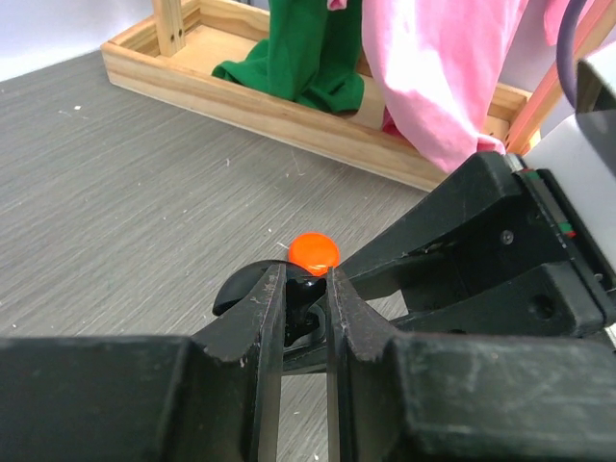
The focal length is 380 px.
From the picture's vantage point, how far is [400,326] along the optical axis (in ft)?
0.491

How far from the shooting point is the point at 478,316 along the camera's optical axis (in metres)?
0.133

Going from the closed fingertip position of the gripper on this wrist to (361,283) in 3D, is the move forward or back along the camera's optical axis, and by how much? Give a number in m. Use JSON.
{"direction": "forward", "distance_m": 0.021}

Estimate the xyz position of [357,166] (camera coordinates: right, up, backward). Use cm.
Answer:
(6.2, 8.2, -47.4)

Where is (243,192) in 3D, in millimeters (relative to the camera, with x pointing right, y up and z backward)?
(-72, 45, -422)

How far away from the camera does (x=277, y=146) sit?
0.477 meters

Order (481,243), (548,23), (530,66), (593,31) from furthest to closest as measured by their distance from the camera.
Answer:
1. (530,66)
2. (548,23)
3. (593,31)
4. (481,243)

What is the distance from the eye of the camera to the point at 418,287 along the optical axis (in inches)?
7.70

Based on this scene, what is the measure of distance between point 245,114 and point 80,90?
0.227m

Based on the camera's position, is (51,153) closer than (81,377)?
No

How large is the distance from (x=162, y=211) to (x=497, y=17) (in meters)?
0.417

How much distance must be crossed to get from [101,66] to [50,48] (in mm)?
75

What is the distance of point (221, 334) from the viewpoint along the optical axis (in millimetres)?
81

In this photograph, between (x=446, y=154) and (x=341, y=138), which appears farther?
(x=341, y=138)

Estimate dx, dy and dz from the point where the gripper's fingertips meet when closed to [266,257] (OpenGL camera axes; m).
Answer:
(-0.039, -0.008, -0.222)

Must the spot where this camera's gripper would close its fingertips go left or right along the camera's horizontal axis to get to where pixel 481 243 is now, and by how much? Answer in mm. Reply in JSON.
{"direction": "right", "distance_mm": 74}

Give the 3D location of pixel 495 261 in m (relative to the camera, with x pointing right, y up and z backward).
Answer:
(0.075, -0.012, -0.151)

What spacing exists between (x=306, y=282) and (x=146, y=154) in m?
0.357

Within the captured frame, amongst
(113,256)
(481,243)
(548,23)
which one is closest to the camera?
(481,243)

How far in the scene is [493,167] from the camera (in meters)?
0.136

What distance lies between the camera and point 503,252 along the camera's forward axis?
0.146m

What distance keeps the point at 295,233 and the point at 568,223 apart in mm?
284

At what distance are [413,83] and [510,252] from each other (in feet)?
0.757

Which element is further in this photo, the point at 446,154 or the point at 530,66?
the point at 530,66

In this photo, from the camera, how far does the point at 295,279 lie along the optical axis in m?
0.153

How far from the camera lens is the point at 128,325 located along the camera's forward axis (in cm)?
30.9

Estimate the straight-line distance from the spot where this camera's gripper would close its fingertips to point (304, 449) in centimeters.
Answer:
18.6
